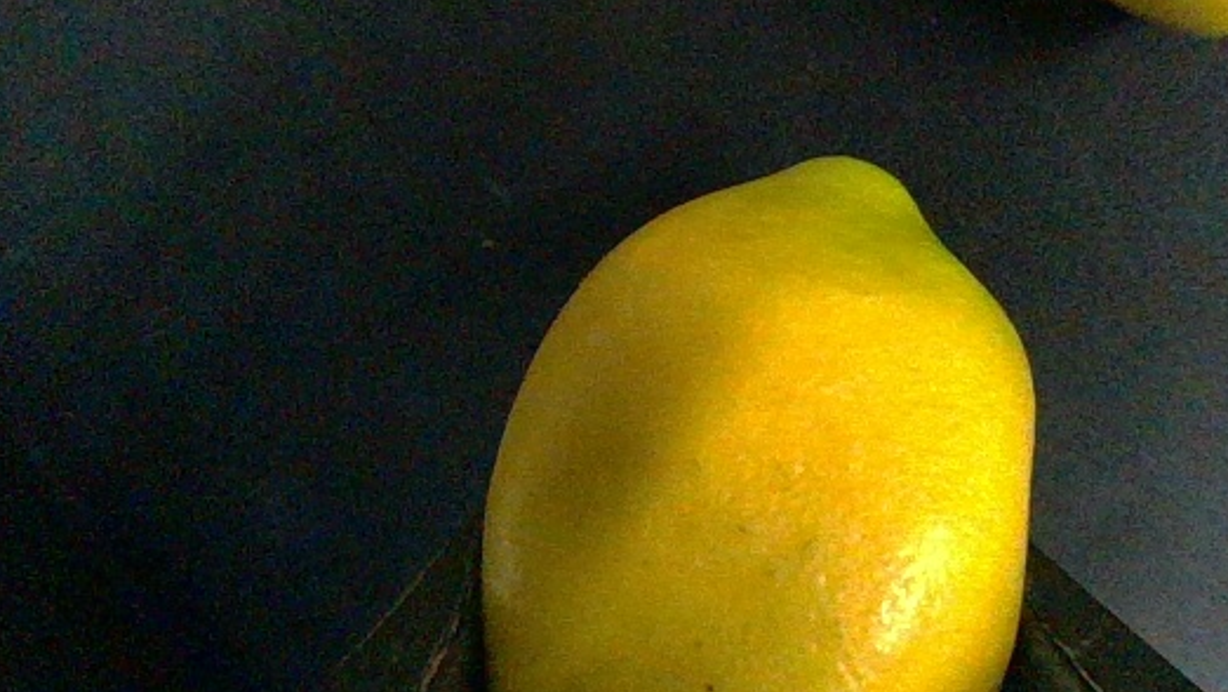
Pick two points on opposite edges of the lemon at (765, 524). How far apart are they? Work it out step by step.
Actual span ≈ 4.6 cm
Edge pixels: (485, 524), (1029, 524)
Apparent span = 1029 - 485 = 544 px
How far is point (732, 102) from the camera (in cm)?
15.7
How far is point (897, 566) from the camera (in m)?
0.070
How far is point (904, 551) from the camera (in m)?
0.070
